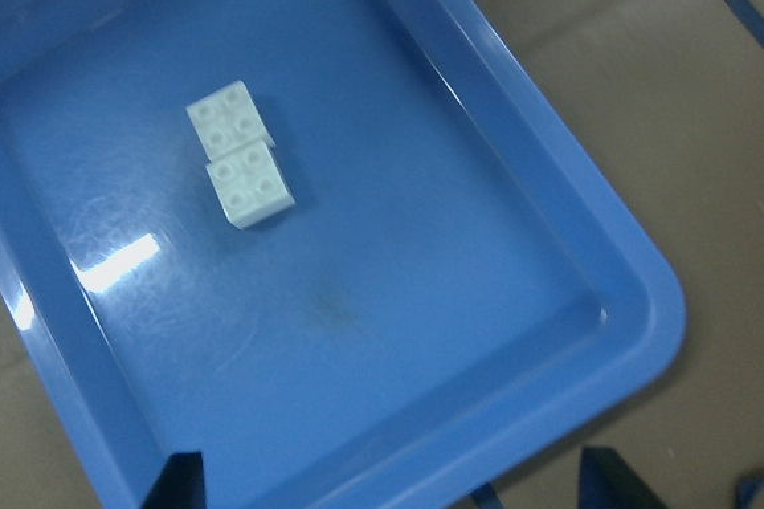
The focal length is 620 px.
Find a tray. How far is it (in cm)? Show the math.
Location: (364, 353)
Endpoints: (34, 363), (520, 70)
Span in the image = sqrt((520 - 34)^2 + (363 - 70)^2) = 567 px
Actual span ≈ 26.2 cm
Depth = focal length * actual span / span in the image = 620 * 26.2 / 567 = 28.6 cm
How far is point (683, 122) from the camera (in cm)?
30.1
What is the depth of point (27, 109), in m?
0.35
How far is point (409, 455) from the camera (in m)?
0.28
